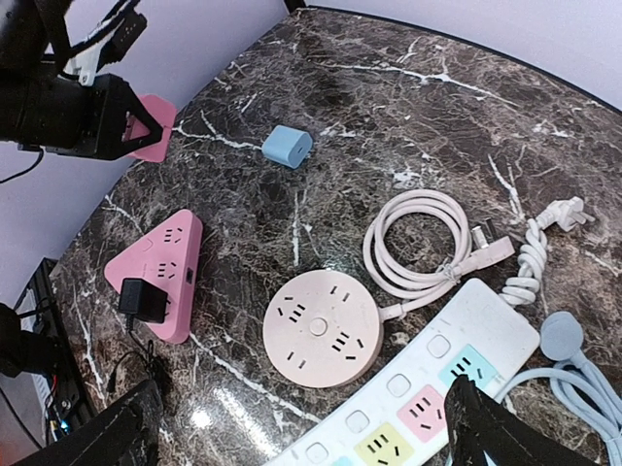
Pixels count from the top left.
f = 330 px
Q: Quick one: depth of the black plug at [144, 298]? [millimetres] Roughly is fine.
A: approximately 284 millimeters
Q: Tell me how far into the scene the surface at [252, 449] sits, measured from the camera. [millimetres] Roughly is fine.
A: approximately 263 millimeters
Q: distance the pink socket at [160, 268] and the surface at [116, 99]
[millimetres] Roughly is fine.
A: approximately 189 millimeters
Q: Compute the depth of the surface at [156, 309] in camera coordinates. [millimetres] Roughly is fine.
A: approximately 303 millimeters
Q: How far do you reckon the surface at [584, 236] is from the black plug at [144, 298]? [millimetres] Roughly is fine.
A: approximately 420 millimeters
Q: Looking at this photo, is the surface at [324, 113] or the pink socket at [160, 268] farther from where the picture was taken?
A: the surface at [324, 113]
